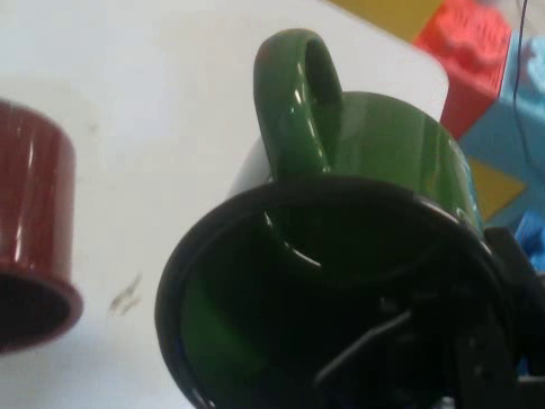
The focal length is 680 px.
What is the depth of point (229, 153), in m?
0.460
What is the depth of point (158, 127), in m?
0.449
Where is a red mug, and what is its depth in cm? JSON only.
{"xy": [30, 221], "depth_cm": 27.1}
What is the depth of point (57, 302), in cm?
29.0
